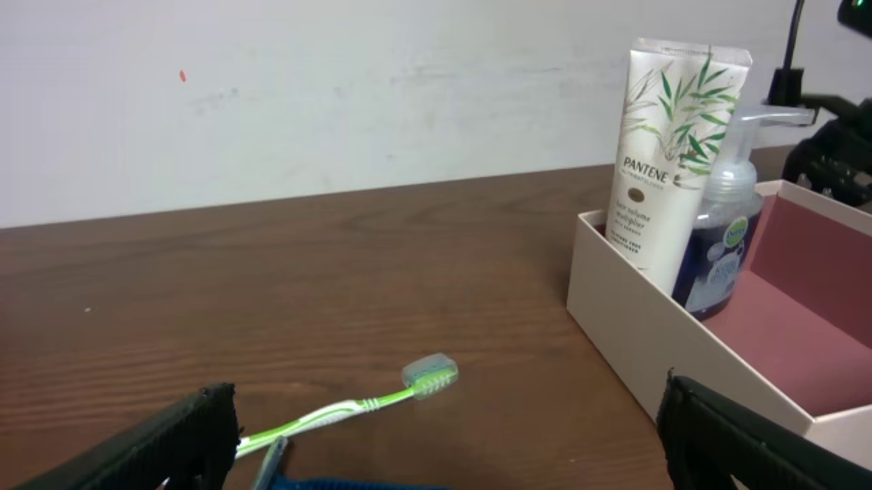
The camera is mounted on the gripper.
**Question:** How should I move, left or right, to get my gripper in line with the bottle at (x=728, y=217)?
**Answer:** right

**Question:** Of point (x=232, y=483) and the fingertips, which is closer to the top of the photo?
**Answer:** the fingertips

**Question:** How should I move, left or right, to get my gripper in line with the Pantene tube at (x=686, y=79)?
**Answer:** right

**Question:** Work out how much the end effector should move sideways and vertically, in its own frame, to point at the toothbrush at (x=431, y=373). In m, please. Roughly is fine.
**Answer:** left 0.01 meters, down 0.15 meters

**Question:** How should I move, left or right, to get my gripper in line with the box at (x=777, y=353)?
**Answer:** right

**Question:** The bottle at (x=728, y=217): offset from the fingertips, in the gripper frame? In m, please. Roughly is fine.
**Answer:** right 0.20 meters, down 0.04 meters, forward 0.21 meters

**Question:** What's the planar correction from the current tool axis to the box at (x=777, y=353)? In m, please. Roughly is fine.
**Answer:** right 0.25 meters, down 0.14 meters

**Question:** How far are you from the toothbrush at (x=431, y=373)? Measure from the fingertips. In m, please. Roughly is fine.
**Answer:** 0.23 meters

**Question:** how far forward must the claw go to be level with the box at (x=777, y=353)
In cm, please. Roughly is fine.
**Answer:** 19 centimeters

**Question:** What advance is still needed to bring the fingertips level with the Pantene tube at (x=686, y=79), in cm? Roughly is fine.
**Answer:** 18 centimeters

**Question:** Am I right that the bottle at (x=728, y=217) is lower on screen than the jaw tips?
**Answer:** no

